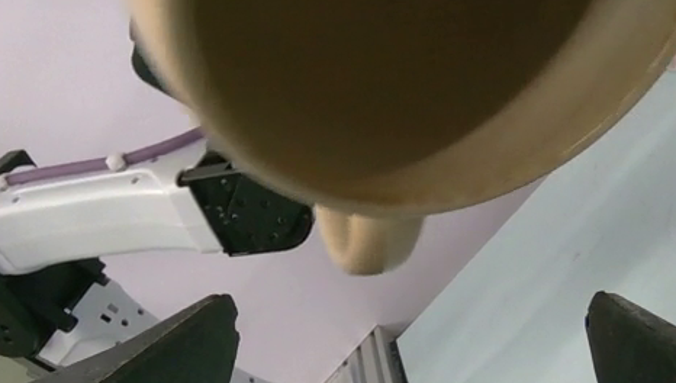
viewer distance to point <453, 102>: 138 millimeters.
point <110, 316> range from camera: 492 millimeters.
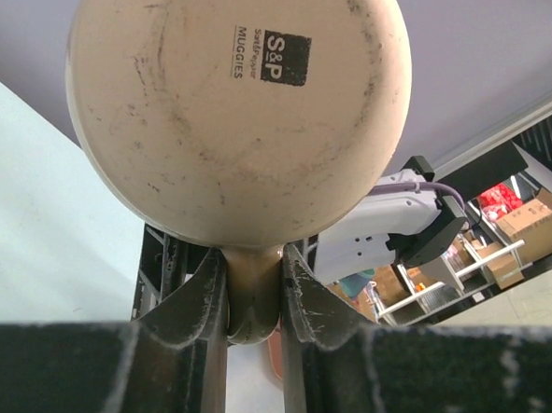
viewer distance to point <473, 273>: 3796 millimeters.
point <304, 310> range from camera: 85 millimeters.
